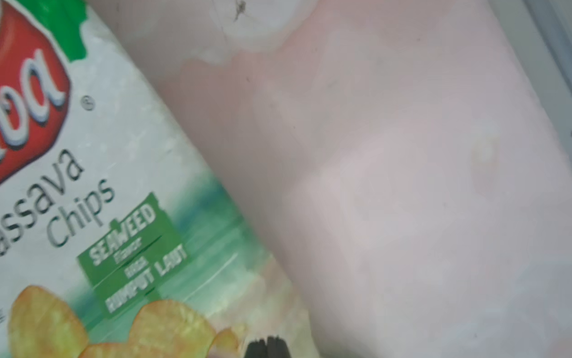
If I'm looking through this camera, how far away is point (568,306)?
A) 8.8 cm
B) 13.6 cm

B

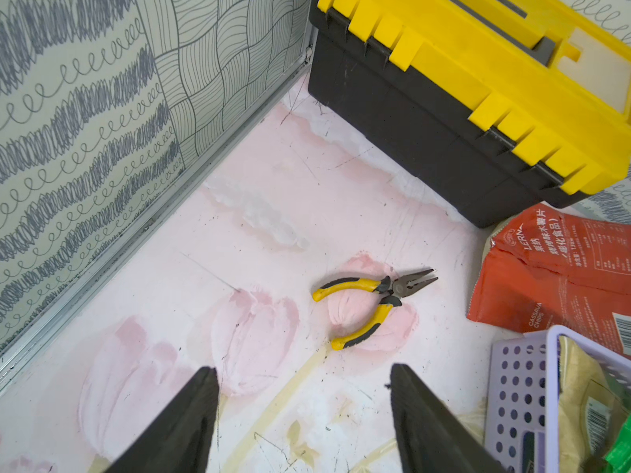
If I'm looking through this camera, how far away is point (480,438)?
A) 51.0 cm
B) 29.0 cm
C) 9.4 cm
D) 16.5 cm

B

